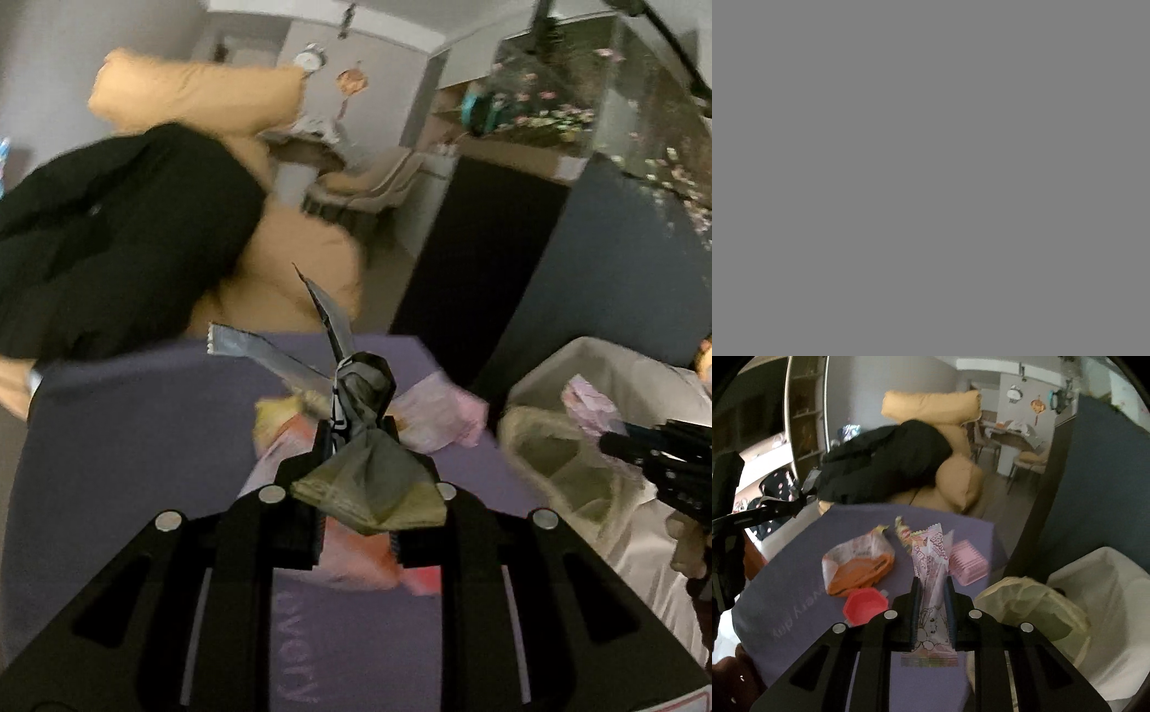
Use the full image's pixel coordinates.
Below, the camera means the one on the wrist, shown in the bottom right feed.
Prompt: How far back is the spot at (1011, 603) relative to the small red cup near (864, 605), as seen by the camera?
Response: That's about 5.5 cm.

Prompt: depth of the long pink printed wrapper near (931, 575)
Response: It's 13.2 cm away.

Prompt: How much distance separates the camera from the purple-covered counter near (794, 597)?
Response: Its depth is about 24.4 cm.

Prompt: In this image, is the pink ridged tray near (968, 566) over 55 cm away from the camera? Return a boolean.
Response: false

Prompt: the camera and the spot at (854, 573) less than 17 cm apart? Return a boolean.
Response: false

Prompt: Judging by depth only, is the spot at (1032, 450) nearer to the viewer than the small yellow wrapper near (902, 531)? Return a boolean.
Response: false

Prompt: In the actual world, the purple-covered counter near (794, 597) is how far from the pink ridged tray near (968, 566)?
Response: Straight line: 35.1 cm.

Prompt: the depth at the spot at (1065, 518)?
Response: About 26.9 cm from the camera.

